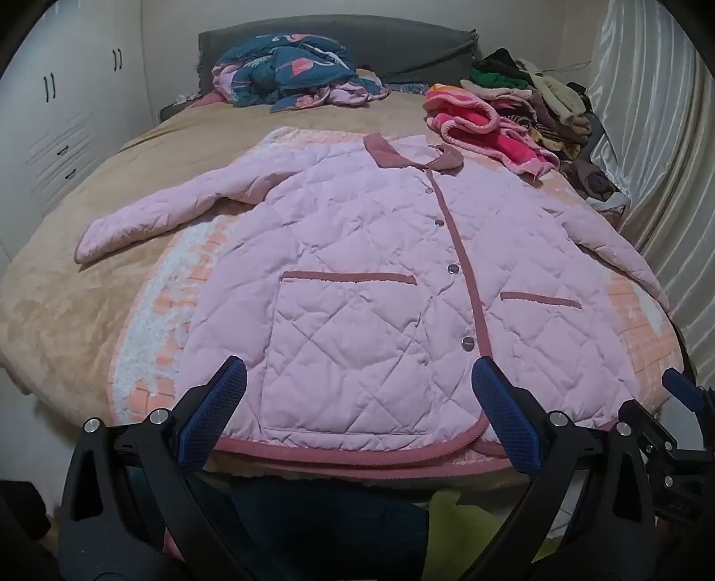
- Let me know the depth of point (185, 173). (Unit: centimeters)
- I'd estimate 55.7 centimeters.
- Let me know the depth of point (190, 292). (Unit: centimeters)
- I'd estimate 28.7 centimeters.
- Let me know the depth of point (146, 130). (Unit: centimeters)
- I'd estimate 173.1 centimeters.
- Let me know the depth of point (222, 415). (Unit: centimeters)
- I'd estimate 8.4 centimeters.
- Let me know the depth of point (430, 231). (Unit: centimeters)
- I'd estimate 36.0 centimeters.
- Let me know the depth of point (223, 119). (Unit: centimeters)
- I'd estimate 96.4 centimeters.
